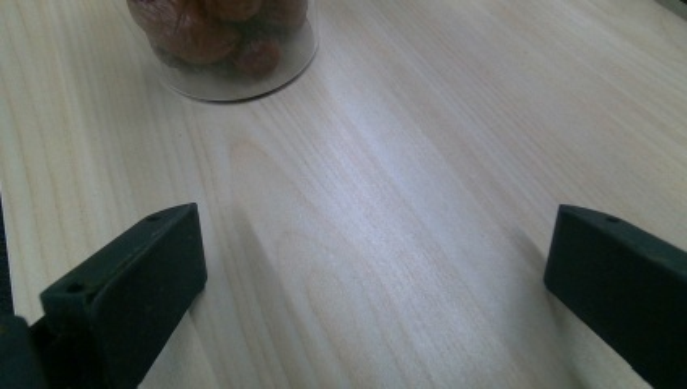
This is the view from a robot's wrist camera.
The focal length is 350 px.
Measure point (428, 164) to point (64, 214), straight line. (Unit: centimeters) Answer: I'd say 11.3 centimeters.
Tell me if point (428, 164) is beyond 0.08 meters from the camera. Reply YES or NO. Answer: YES
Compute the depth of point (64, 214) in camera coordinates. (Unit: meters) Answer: 0.106 meters, roughly.
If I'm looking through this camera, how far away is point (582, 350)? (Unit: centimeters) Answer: I'd estimate 8.8 centimeters.
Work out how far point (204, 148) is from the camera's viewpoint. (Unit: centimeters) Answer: It's 11.6 centimeters away.
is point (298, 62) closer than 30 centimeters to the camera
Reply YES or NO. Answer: YES
